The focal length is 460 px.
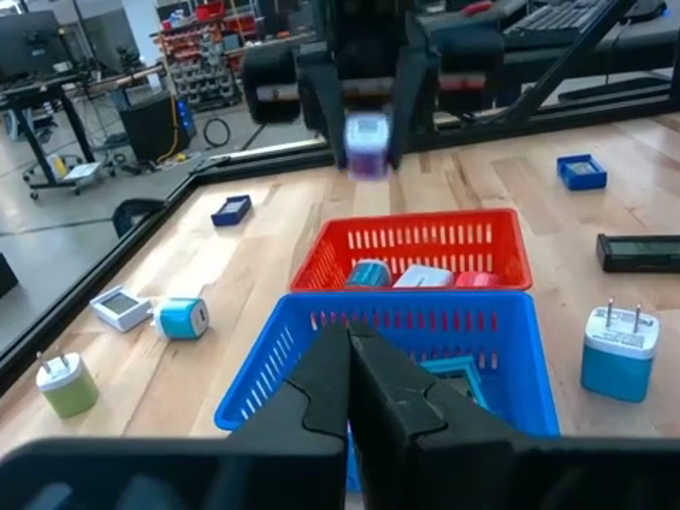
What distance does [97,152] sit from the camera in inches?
174.69

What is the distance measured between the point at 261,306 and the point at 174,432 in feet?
0.46

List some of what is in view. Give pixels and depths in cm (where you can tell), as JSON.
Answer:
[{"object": "purple cube", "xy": [367, 145]}, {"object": "red tray", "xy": [415, 244], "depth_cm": 38.7}]

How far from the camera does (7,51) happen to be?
3120 mm

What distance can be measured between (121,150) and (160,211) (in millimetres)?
4383

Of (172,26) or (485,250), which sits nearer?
(485,250)

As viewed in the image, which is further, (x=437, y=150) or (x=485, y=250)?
(x=437, y=150)

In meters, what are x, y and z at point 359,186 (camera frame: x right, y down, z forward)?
(0.024, -0.092, 0.624)

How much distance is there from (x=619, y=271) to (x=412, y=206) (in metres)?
0.23

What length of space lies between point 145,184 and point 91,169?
71.2 centimetres

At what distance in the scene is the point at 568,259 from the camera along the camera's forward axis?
0.39m

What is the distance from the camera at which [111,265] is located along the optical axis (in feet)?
1.69

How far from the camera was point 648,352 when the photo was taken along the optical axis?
0.802 feet

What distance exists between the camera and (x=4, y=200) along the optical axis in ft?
13.26

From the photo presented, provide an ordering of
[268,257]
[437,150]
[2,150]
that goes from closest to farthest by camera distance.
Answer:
[268,257], [437,150], [2,150]

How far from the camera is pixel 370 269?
0.37 m

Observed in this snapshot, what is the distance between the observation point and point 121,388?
0.34 m

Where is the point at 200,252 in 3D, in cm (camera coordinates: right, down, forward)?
(-16.3, -0.2, 52.3)
